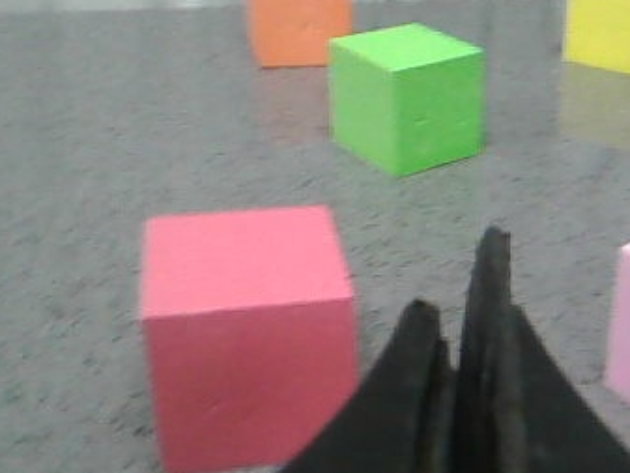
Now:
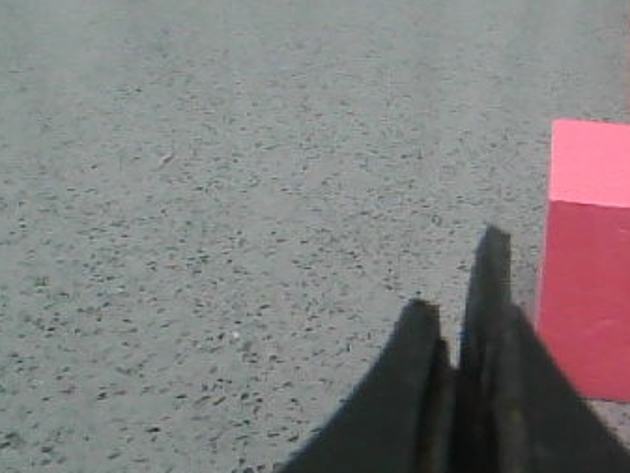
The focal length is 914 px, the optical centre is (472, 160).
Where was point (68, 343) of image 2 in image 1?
out of view
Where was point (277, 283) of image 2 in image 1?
out of view
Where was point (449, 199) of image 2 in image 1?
[69, 286]
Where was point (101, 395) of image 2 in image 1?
out of view
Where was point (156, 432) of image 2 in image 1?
out of view
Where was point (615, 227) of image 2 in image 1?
[209, 328]
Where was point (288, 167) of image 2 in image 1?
out of view
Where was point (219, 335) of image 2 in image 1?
out of view
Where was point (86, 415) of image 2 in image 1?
out of view
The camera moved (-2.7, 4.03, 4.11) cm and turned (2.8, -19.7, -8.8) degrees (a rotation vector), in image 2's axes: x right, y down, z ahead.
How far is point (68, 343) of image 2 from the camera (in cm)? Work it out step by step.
Same point in image 1: out of view, so can't triangulate
Depth by eye ≈ 26.7 cm
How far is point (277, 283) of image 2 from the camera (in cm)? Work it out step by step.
Same point in image 1: out of view, so can't triangulate
Depth by eye ≈ 30.4 cm
